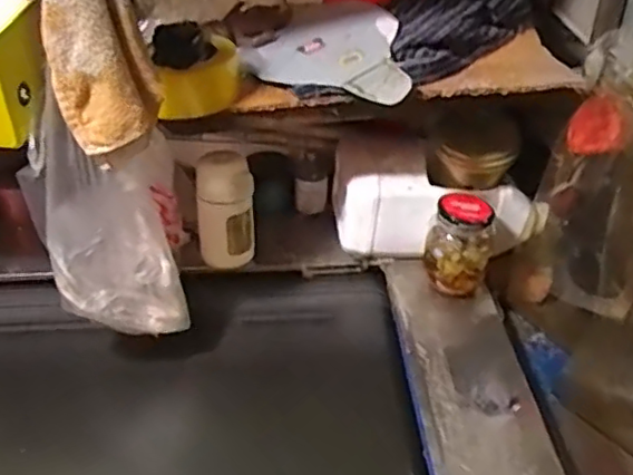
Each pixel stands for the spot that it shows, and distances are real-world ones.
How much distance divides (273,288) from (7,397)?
0.377m

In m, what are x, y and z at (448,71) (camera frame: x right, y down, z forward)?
(0.157, -0.197, 0.839)

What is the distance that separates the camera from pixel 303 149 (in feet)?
3.461

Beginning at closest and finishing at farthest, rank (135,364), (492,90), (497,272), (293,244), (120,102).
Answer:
(120,102) → (492,90) → (135,364) → (497,272) → (293,244)

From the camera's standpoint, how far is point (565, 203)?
3.002ft

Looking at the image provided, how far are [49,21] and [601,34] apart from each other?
1.868ft

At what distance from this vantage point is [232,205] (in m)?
0.904

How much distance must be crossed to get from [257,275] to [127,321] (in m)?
0.231

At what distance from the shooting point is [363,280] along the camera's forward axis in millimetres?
970

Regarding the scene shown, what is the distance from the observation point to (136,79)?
641 mm

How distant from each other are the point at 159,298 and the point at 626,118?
558 mm

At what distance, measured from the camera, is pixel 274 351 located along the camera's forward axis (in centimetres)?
89.5

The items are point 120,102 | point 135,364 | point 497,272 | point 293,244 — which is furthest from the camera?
point 293,244

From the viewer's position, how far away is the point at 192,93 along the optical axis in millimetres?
793

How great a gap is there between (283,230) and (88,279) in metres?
0.383

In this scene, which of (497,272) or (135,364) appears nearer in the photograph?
(135,364)

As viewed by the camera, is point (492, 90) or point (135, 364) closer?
point (492, 90)

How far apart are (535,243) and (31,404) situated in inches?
27.69

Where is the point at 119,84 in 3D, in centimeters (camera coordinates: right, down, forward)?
(-18.2, -14.2, 63.9)

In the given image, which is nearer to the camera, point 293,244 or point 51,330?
point 51,330

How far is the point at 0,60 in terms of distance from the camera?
2.346ft

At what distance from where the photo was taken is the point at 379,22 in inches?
32.80

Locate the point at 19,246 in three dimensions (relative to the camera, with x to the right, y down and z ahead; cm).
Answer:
(-43.6, 1.4, 100.2)
